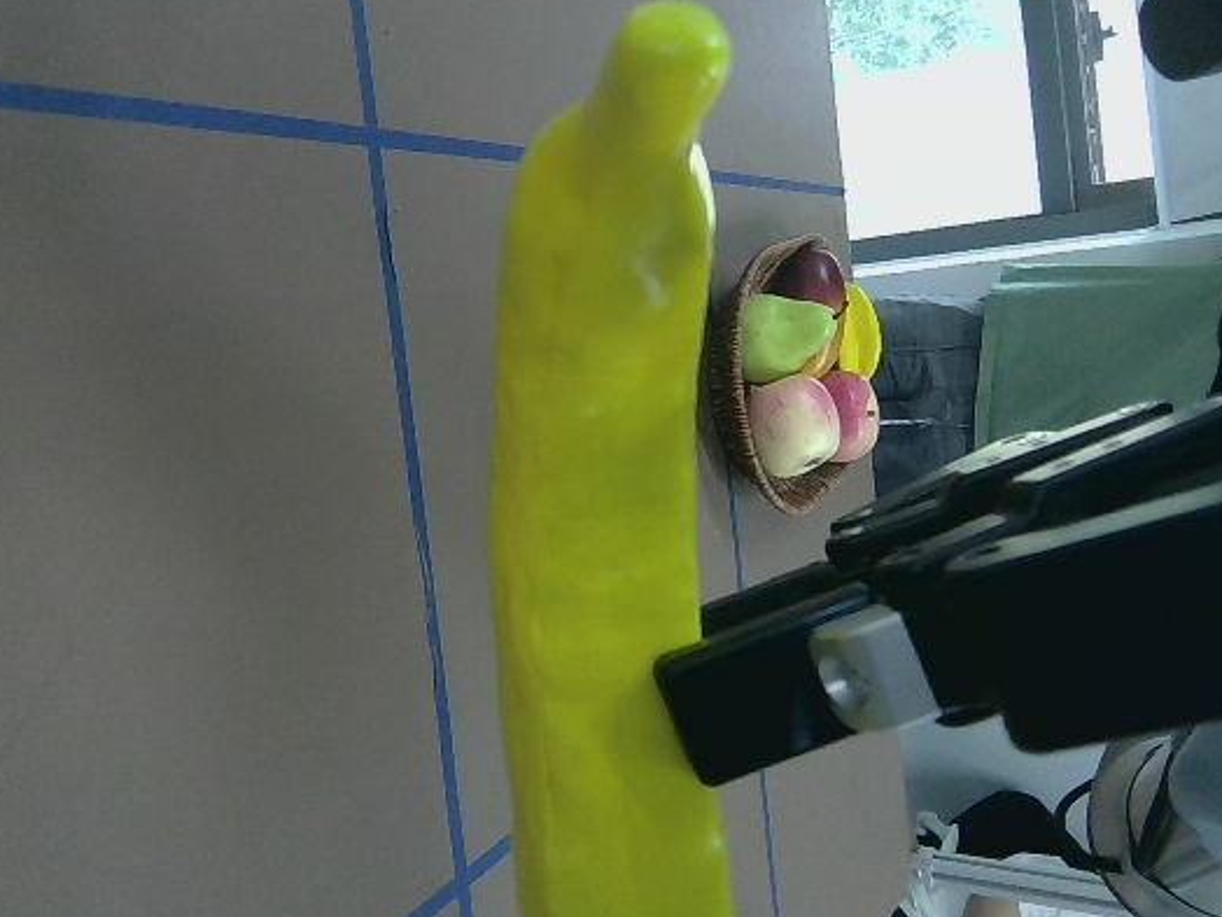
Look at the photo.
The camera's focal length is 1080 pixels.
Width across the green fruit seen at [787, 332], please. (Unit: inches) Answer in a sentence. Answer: The green fruit seen at [787, 332] measures 2.9 in across.
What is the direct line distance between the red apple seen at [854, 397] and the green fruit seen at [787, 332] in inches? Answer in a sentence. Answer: The distance separating the red apple seen at [854, 397] and the green fruit seen at [787, 332] is roughly 5.1 in.
